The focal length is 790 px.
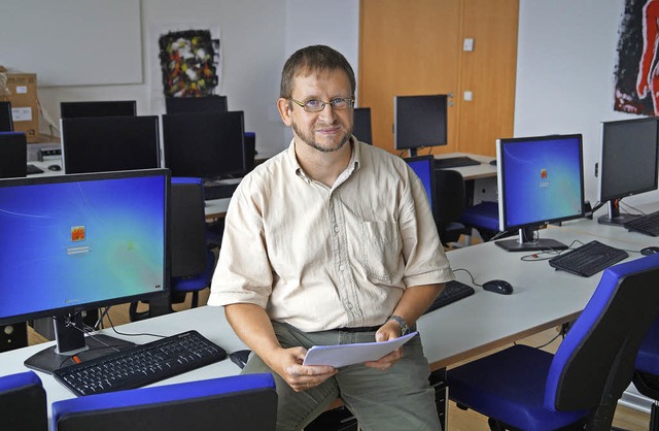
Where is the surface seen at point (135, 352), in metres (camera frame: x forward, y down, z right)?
(2.13, 0.37, -0.53)

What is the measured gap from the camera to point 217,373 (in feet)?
6.78

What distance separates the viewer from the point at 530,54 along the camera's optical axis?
636cm

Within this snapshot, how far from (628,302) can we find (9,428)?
158 cm

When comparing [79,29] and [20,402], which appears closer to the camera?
[20,402]

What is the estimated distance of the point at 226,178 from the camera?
5.16 meters

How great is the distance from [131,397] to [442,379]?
1314 millimetres

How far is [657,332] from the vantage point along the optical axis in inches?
116

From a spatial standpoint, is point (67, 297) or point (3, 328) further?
point (3, 328)

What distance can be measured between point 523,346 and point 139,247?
4.53 feet

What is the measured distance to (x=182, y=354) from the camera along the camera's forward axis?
2143mm

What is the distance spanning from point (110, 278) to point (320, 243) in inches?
23.2

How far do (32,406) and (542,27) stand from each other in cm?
575

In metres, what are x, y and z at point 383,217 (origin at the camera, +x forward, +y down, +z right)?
(2.21, 0.00, 0.15)

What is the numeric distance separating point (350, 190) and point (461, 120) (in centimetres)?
495

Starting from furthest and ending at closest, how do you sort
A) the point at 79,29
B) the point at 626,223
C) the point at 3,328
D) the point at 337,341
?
the point at 79,29
the point at 626,223
the point at 3,328
the point at 337,341

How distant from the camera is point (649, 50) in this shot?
221 inches

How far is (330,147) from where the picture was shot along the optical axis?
2.12 metres

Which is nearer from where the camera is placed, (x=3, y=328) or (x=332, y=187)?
(x=332, y=187)

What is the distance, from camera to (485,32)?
21.9ft

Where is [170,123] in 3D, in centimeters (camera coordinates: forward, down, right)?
(453, -53, -92)

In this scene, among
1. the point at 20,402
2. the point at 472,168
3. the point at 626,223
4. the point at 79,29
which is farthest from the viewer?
the point at 79,29

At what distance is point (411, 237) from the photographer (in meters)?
2.26
